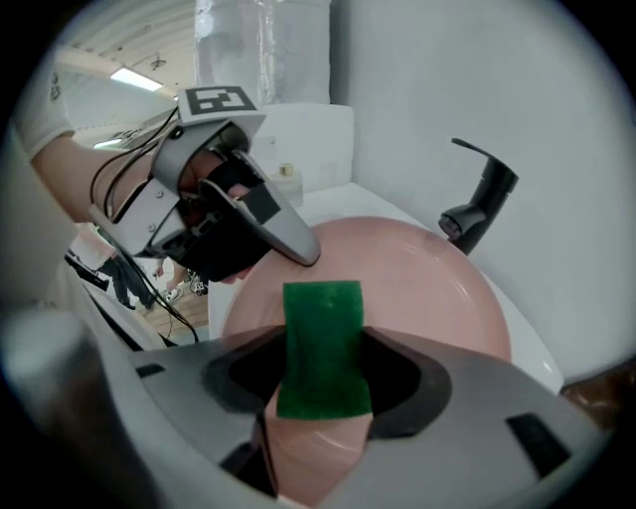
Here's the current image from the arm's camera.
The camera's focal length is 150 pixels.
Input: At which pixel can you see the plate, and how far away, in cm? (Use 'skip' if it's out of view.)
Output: x=422, y=282, 13.3 cm
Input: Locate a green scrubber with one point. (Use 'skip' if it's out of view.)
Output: x=323, y=348
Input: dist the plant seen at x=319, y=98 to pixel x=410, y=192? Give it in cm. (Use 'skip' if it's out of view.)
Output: skip
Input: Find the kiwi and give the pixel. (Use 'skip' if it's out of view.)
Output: skip
